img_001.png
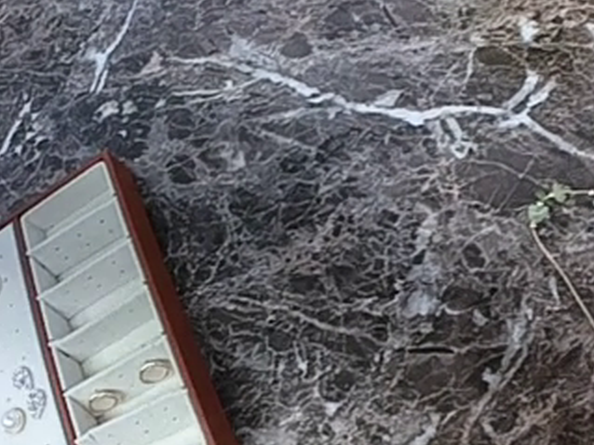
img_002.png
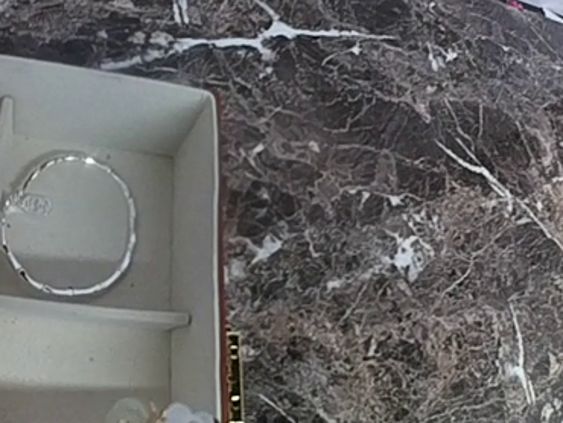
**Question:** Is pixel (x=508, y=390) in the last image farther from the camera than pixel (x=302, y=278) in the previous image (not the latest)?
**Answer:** Yes

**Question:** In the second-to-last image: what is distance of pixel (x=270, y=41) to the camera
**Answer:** 12.6 inches

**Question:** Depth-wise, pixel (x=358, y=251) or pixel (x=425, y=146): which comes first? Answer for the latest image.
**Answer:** Pixel (x=358, y=251)

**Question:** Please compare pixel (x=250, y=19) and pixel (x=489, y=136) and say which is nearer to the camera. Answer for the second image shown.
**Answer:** Pixel (x=250, y=19)

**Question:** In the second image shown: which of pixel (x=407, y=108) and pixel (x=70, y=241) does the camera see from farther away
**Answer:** Pixel (x=407, y=108)

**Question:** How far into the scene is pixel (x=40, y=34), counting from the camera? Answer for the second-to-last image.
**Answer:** 15.4 inches

